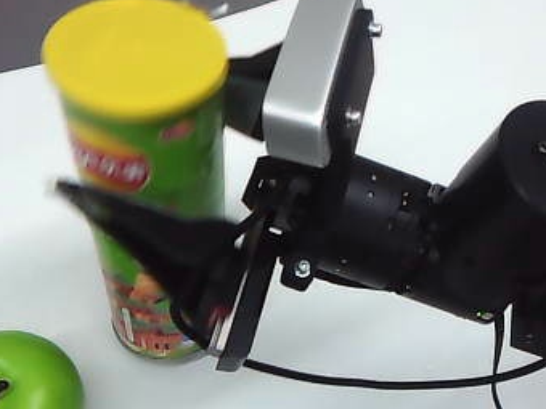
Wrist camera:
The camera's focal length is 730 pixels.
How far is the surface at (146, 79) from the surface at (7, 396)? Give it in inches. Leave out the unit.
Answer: 7.2
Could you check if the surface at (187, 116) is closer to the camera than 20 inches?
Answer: yes
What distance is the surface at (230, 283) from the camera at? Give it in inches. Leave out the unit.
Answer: 11.5
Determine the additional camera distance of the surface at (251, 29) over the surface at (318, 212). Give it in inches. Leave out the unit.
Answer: 11.4
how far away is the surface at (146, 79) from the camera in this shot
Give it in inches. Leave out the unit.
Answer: 11.0
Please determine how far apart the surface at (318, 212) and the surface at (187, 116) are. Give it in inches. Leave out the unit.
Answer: 2.7
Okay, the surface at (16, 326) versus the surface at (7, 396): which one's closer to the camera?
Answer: surface at (7, 396)
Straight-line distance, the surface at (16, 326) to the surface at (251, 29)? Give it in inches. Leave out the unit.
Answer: 11.5
